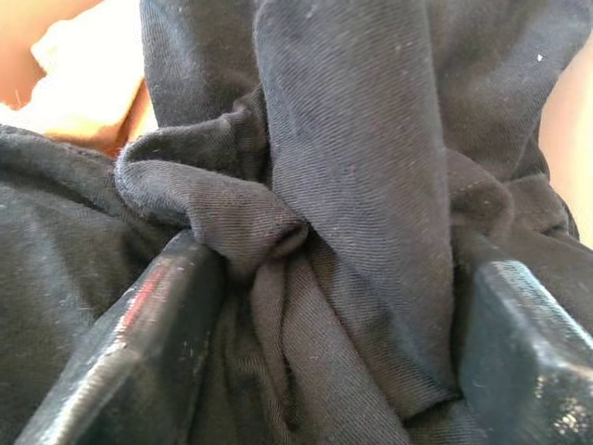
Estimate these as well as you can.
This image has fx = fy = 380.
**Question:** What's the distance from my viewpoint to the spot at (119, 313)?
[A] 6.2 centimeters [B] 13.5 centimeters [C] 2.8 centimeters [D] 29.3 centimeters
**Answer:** [A] 6.2 centimeters

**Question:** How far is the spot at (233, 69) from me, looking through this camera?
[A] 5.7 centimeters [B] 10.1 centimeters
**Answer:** [B] 10.1 centimeters

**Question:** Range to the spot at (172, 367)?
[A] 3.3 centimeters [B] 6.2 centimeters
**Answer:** [B] 6.2 centimeters

